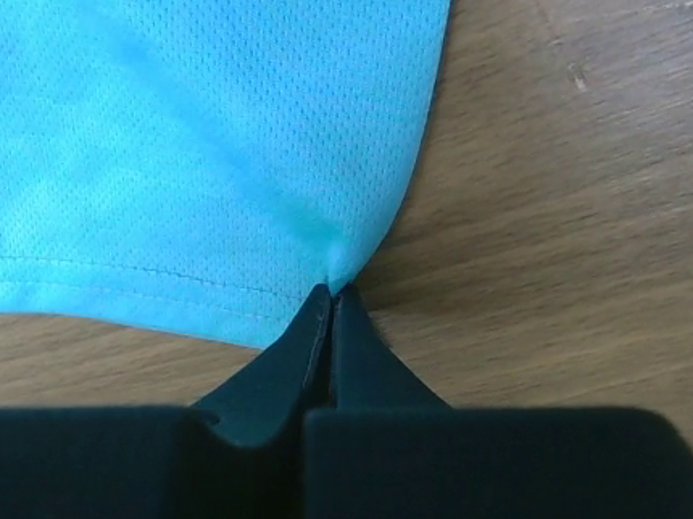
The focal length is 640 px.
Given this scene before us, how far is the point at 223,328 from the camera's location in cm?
16.2

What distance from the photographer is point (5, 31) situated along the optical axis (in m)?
0.128

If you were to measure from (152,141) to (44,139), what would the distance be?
26 mm

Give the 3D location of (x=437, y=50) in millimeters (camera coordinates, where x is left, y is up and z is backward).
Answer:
(-17, 39, -117)

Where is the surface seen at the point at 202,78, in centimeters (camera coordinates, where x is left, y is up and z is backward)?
(2.9, 3.6, -12.5)

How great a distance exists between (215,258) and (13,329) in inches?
2.76

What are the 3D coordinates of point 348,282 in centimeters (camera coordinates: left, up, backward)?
(-0.1, -0.5, -14.9)

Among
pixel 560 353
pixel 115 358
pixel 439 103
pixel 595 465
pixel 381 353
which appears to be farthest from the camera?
pixel 115 358

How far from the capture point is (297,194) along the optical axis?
0.135m

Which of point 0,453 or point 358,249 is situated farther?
point 358,249

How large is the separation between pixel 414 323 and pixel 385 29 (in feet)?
0.229

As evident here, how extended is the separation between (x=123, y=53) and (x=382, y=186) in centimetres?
5.9

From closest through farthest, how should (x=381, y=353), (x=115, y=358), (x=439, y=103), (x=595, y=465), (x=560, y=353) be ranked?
(x=595, y=465), (x=381, y=353), (x=439, y=103), (x=560, y=353), (x=115, y=358)

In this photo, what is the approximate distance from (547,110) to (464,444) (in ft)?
0.331

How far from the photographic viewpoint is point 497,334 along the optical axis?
15.1 centimetres

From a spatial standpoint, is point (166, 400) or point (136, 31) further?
point (166, 400)

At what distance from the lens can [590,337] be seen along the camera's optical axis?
14.7 centimetres

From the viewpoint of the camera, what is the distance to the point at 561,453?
3.3 cm

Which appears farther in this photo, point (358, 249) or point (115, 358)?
point (115, 358)

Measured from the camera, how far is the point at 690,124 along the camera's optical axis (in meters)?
0.117

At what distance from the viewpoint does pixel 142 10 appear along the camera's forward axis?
0.393ft

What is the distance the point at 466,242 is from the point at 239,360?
2.74 inches

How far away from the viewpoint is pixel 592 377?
15.3cm
